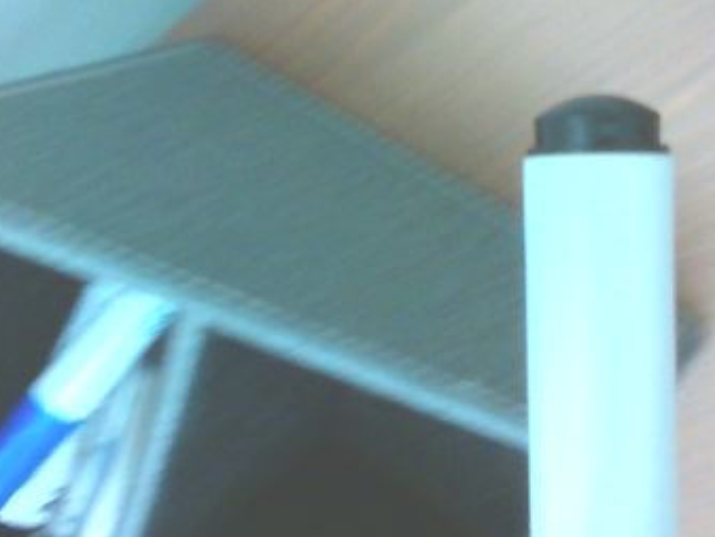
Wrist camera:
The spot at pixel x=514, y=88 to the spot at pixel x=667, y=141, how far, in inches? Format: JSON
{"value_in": 1.5}
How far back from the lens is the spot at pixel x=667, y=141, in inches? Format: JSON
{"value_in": 11.5}
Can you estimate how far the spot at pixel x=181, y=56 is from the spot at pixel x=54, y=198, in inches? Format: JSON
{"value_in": 3.7}
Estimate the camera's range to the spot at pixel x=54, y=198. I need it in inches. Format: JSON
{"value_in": 9.2}
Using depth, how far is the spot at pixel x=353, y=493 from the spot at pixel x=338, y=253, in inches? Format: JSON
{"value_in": 4.1}
